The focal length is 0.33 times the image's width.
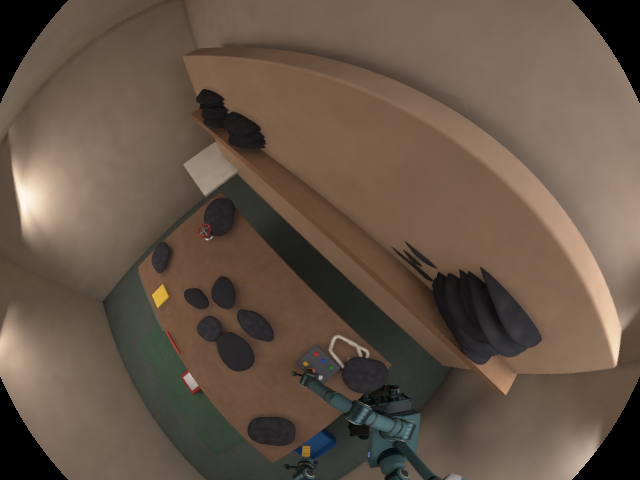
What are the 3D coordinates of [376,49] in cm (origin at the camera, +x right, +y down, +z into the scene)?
(18.8, -63.4, 47.5)

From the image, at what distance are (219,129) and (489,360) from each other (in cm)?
187.1

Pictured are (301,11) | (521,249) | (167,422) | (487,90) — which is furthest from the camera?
(167,422)

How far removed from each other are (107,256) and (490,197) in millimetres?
3483

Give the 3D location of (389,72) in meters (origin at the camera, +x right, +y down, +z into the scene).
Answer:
(0.233, -0.563, 0.519)

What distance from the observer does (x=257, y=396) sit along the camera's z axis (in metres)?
1.041

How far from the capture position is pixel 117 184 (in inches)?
57.51

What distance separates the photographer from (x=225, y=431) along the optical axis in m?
1.400

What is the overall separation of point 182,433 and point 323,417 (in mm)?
2020

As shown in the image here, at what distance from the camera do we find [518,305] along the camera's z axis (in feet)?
1.184

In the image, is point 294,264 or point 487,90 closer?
point 487,90

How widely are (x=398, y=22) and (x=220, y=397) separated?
2039 mm

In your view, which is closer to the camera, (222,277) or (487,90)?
(487,90)

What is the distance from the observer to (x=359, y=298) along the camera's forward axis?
81.79 inches

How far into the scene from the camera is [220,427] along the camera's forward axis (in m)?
1.416

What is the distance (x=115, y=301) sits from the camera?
6.416 feet

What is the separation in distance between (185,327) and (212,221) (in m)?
0.859

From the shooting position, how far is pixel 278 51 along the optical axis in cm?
53.6

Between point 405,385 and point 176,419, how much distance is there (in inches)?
103.83

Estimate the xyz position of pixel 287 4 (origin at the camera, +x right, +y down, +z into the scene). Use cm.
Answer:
(-13.8, -100.2, 47.2)

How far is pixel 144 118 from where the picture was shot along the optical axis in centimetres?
129.8

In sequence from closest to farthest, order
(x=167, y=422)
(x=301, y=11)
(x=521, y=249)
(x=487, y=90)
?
(x=521, y=249), (x=487, y=90), (x=301, y=11), (x=167, y=422)

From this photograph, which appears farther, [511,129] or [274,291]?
[274,291]
